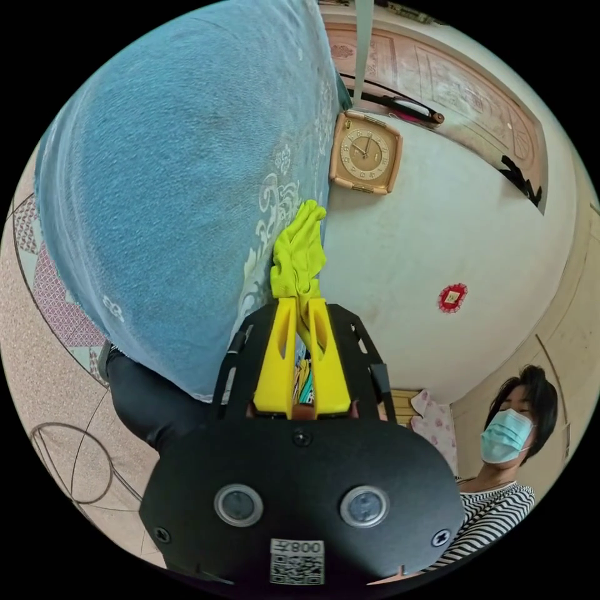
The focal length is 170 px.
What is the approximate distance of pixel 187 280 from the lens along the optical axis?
0.352 feet

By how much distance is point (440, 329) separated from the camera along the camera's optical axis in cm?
148.2

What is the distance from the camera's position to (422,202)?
2.943ft

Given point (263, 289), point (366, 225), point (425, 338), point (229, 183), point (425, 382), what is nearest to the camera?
point (229, 183)

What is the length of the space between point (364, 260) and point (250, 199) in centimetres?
123.2

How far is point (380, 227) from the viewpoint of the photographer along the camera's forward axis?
107.4 cm

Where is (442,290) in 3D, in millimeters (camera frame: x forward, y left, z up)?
(1236, -1195, 132)

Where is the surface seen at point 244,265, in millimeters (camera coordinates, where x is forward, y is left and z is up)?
(172, 61, 41)

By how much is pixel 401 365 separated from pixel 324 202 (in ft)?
6.69

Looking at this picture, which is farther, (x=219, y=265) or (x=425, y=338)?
(x=425, y=338)

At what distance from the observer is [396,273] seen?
1.25 m

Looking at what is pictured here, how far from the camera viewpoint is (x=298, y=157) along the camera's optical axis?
0.26m

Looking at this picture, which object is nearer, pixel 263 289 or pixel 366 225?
pixel 263 289

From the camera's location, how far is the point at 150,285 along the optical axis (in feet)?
0.28

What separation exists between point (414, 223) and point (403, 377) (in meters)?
2.00

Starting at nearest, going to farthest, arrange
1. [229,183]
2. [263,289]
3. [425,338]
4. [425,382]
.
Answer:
[229,183] < [263,289] < [425,338] < [425,382]

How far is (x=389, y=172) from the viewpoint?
0.80 m

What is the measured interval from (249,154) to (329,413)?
0.639ft

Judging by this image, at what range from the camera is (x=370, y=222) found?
107.2cm

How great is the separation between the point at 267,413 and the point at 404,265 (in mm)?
1425

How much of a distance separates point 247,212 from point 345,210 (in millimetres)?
1108

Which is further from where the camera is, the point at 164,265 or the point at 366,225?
the point at 366,225

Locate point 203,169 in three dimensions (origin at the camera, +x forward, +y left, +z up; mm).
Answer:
(81, 64, 86)
